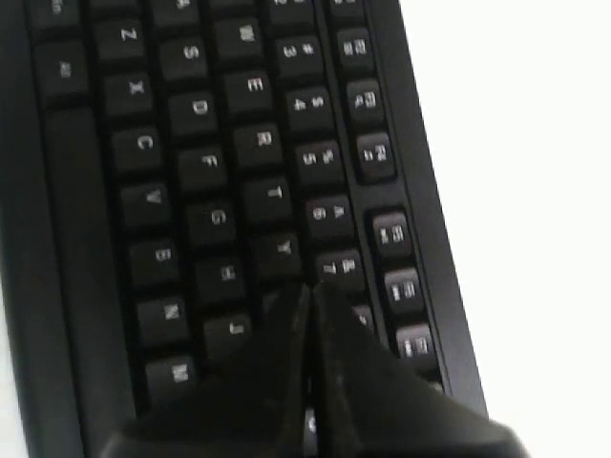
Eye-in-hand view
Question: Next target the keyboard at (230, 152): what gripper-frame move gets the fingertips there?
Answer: Left 1.0 inches, up 1.5 inches and forward 2.0 inches

